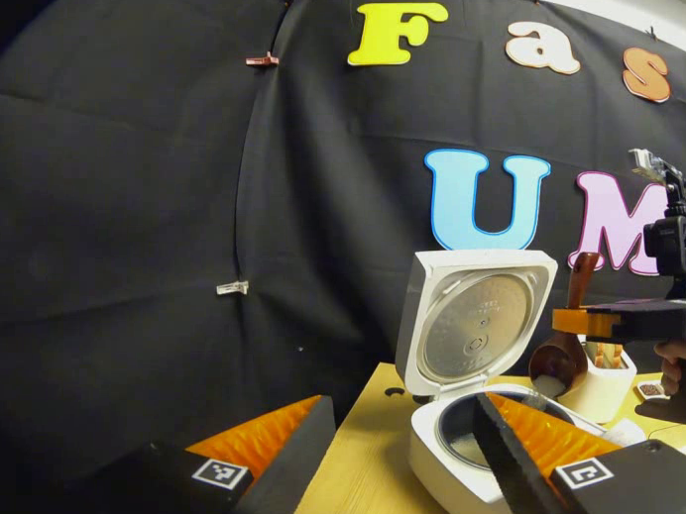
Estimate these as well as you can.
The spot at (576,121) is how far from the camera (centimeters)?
Roughly 61.4 centimeters.
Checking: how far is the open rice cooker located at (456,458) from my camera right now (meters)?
Approximately 0.299 meters.
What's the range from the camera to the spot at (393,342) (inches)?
About 32.7 inches.
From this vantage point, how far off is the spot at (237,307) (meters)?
Close to 0.853 meters.
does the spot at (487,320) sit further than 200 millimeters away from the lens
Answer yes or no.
yes
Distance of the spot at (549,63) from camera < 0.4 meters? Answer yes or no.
no
